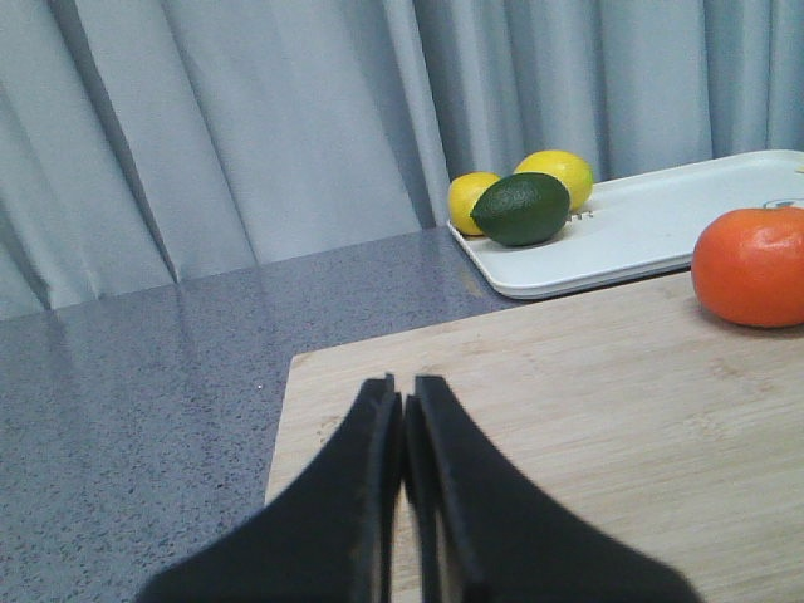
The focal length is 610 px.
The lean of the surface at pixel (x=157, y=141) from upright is 4 degrees.
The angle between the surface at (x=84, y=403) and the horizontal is 0 degrees.
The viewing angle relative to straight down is 70 degrees.
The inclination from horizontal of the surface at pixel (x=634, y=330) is 1 degree.
